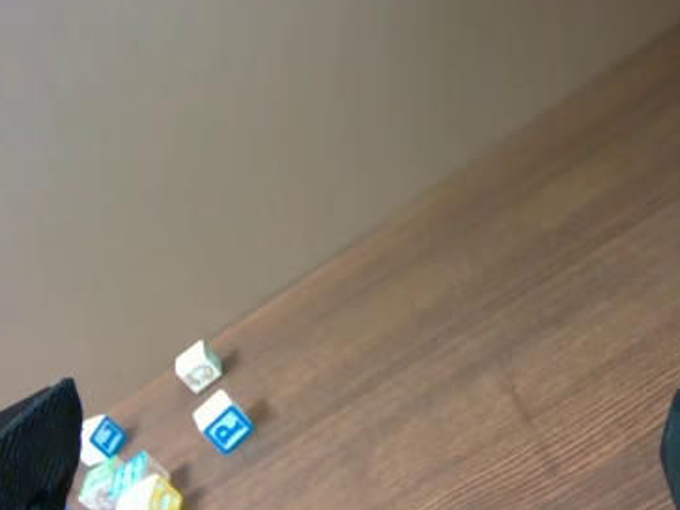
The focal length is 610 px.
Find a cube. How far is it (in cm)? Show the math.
Pixel: (221, 421)
Edge pixels: (205, 404), (242, 441)
Span in the image = sqrt((242 - 205)^2 + (441 - 404)^2) = 52 px
Real span ≈ 4.0 cm
Distance from the camera = focal length * real span / span in the image = 610 * 4.0 / 52 = 46.9 cm
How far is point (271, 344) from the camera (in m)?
0.56
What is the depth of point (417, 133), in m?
0.63
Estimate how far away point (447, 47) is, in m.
0.61
